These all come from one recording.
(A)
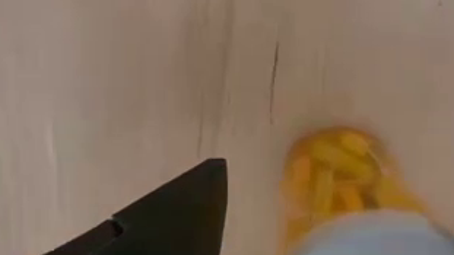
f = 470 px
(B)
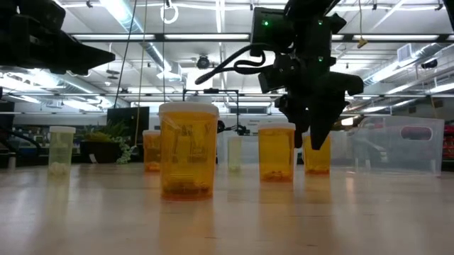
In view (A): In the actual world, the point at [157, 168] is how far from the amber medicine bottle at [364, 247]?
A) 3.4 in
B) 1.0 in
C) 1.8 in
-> A
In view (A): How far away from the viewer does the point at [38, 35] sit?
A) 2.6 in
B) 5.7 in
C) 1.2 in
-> B
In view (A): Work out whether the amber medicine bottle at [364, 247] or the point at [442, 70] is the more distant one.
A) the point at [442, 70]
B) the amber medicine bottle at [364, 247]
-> A
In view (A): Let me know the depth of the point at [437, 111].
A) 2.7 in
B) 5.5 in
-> B
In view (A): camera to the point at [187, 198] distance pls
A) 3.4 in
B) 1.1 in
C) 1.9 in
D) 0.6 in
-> A
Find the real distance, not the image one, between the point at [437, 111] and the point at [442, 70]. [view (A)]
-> 0.5 in.
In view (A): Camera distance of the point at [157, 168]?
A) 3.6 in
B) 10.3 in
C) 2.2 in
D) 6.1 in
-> D
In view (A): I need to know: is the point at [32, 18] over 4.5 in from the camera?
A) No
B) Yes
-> B
